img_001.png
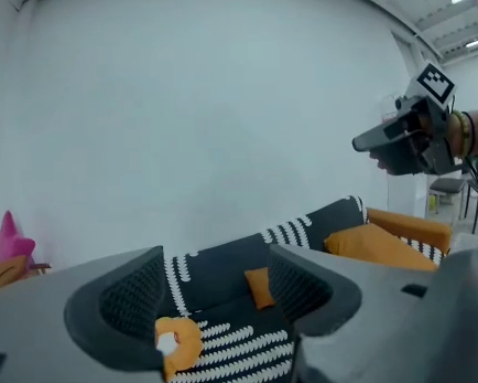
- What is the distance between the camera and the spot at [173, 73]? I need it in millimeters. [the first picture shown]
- approx. 662 mm
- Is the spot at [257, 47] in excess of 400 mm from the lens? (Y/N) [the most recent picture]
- Y
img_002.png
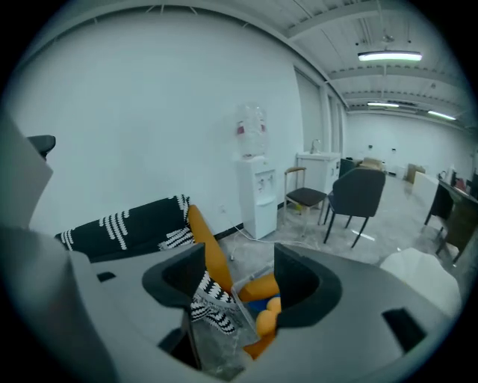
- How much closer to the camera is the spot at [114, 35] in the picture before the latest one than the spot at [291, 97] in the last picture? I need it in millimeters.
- 768 mm
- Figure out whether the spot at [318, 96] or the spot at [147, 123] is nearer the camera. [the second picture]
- the spot at [147, 123]
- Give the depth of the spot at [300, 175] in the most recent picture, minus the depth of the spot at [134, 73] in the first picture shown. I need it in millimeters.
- 1043 mm
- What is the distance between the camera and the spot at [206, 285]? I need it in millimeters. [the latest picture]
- approx. 414 mm
